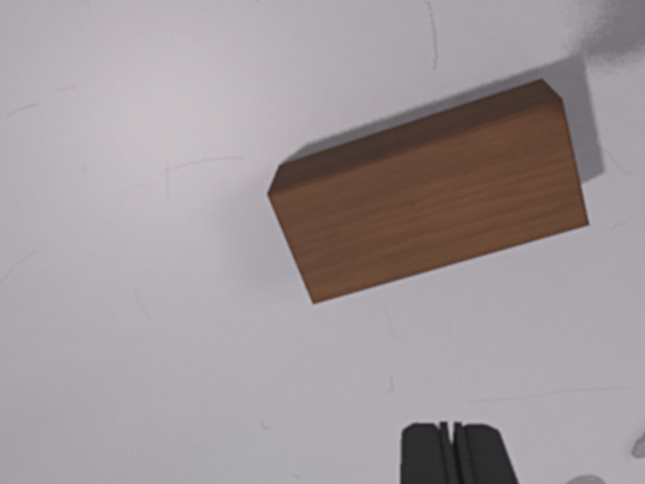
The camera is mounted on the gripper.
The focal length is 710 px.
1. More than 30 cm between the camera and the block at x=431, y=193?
no
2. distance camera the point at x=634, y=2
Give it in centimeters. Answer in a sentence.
The depth is 22.2 cm.
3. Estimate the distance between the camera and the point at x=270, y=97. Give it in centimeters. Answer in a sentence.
I'd say 24.3 cm.
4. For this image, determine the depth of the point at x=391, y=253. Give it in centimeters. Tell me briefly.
Approximately 22.8 cm.
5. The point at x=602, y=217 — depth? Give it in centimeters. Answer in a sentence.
The point at x=602, y=217 sits about 25.1 cm away.
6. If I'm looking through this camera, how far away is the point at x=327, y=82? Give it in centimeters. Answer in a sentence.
I'd estimate 23.9 cm.
